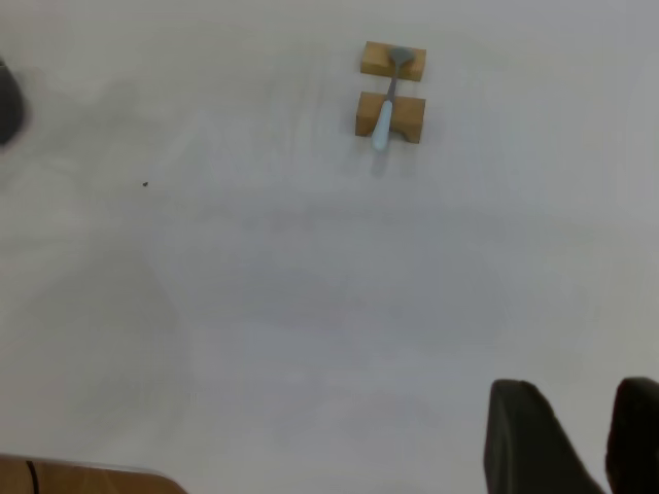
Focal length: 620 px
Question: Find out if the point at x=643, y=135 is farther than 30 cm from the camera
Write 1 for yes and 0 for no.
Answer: 1

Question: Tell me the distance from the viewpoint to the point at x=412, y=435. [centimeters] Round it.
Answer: 45 cm

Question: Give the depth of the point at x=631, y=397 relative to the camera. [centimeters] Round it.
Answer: 12 cm

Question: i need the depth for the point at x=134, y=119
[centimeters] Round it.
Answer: 59 cm

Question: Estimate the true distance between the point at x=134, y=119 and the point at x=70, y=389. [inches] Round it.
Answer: 10 in

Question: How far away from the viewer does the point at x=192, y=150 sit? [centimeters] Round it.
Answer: 58 cm

